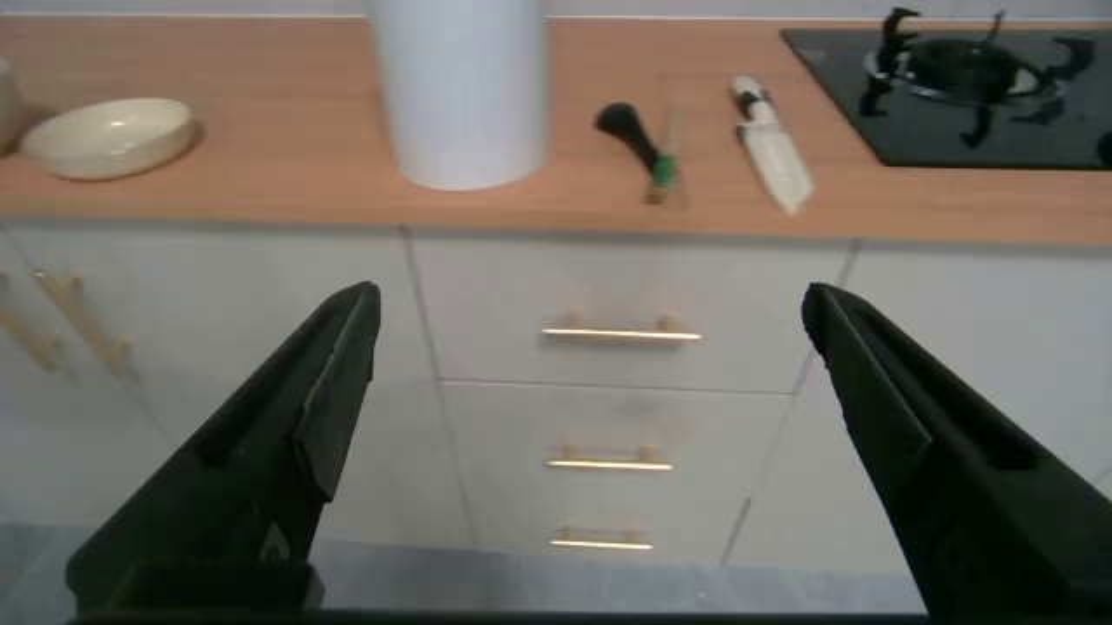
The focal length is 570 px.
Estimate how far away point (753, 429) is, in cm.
61.9
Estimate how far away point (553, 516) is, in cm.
77.9
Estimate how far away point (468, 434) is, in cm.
65.6
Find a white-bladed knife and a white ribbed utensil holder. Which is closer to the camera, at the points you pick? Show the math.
White-bladed knife: pixel (770, 148), depth ~ 49.0 cm
White ribbed utensil holder: pixel (456, 87), depth ~ 40.2 cm
Depths: 40.2 < 49.0
Closer to the camera: white ribbed utensil holder
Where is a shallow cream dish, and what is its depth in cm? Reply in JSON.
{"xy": [106, 134], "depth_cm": 53.0}
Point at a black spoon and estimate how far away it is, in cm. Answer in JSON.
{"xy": [629, 129], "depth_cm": 51.3}
